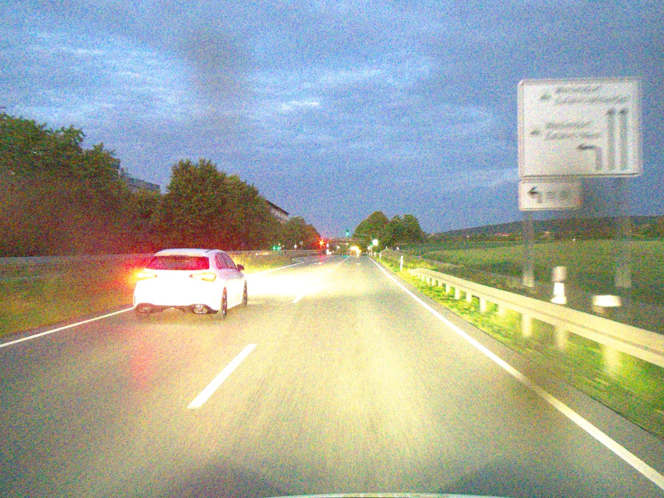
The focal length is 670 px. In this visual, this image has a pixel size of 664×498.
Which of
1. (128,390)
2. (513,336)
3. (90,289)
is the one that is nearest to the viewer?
(128,390)

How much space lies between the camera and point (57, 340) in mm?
10687

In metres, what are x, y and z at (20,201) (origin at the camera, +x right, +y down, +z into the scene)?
(-20.05, -2.96, 44.10)

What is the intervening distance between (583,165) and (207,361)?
30.2 ft

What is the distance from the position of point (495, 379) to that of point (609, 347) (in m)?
1.64

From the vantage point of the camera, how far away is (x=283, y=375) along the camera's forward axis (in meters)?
8.08

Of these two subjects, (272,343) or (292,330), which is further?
(292,330)

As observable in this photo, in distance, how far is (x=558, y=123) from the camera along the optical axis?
46.4 ft

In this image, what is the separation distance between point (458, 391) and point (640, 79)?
29.4 feet

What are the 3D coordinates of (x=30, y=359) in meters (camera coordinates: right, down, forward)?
(-3.97, 1.39, 9.01)

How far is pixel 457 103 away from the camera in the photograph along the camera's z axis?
14.5 m

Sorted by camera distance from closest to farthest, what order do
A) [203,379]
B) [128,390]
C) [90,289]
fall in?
[128,390] → [203,379] → [90,289]

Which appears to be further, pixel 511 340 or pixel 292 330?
pixel 292 330

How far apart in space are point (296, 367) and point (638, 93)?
9.86 m

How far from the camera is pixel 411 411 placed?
6.30 metres

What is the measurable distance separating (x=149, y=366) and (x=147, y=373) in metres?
0.47

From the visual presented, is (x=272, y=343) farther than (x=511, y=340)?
No

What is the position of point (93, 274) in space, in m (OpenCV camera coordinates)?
(-6.82, 0.71, 19.52)

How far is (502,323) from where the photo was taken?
13.8 m

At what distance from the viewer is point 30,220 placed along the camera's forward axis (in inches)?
1740

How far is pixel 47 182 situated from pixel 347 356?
41.6m

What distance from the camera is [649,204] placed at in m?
13.9

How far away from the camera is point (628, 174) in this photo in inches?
549
